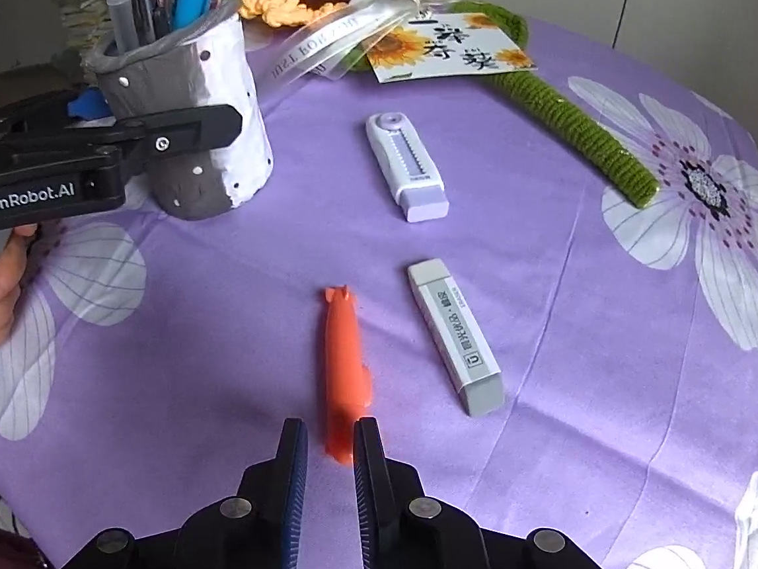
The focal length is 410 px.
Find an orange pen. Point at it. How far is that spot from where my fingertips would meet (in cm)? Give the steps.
Where the fingertips would meet: at (335, 436), depth ~ 12.9 cm
Orange pen: at (343, 355), depth ~ 15.0 cm
Ahead = object depth - fingertip depth = 15.0 - 12.9 = 2.1 cm
Right of the fingertips ~ 0.3 cm
Down from the fingertips ~ -2.5 cm
Total distance = sqrt(ahead**2 + right**2 + down**2) = sqrt(2.1**2 + 0.3**2 + (-2.5)**2) = 3.3 cm
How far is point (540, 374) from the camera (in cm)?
14.6
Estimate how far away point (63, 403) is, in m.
0.159
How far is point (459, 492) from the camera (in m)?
0.130
